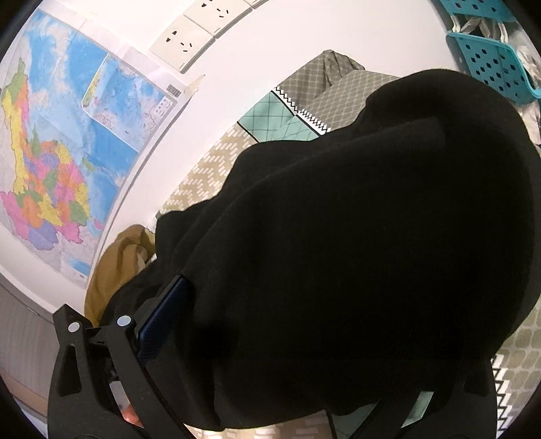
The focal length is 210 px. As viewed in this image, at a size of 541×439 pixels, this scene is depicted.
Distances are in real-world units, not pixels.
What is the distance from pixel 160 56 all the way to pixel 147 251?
427 millimetres

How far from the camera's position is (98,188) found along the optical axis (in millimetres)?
372

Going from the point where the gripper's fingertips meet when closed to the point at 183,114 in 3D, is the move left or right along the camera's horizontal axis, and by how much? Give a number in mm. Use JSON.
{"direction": "left", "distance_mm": 161}

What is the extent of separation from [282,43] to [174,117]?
0.769ft

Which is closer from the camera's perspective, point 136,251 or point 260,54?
point 260,54

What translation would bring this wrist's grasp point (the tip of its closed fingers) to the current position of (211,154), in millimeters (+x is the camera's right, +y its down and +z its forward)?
(-115, -157, 246)

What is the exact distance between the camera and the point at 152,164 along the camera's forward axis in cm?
37.2

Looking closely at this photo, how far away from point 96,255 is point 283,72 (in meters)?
0.752

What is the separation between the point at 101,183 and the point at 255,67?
1.365 ft

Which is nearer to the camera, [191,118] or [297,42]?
[297,42]

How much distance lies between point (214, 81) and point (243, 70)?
0.175ft

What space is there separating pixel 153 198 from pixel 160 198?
1.7 cm

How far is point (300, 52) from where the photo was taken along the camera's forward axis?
0.277 meters

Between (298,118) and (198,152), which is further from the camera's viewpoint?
(198,152)

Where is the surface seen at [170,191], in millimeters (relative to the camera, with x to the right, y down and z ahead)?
(-222, -58, 423)

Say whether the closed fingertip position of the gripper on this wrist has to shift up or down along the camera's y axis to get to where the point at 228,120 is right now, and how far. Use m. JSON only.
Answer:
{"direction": "up", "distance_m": 0.216}

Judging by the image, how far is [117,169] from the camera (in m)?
0.357

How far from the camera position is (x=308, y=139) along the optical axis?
0.228 metres

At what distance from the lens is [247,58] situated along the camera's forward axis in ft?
0.904

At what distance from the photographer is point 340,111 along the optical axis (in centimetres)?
20.9

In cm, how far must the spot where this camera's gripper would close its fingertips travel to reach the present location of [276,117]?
29.4

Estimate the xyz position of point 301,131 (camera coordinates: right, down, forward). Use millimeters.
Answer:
(38, -111, 250)

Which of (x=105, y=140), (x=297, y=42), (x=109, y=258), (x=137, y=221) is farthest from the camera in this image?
(x=137, y=221)

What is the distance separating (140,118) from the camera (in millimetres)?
305

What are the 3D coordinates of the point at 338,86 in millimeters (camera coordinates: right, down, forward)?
(96, -186, 242)

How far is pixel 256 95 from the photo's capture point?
1.065ft

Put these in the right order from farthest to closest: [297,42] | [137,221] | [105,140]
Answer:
[137,221] > [105,140] > [297,42]
